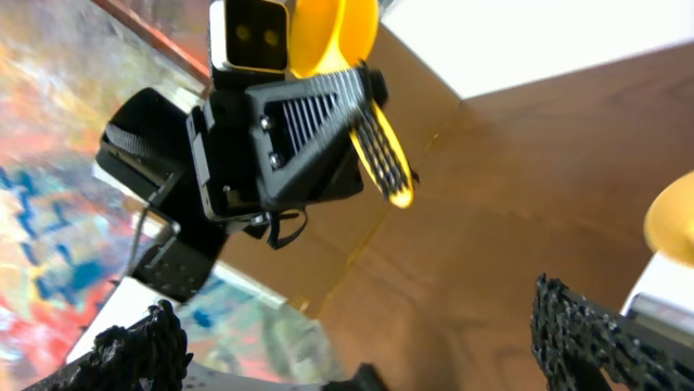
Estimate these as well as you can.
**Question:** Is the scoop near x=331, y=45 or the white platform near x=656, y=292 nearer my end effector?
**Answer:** It would be the scoop.

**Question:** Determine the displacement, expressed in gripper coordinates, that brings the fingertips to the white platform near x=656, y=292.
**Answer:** Move the gripper 320 mm right, 170 mm down and 214 mm forward.

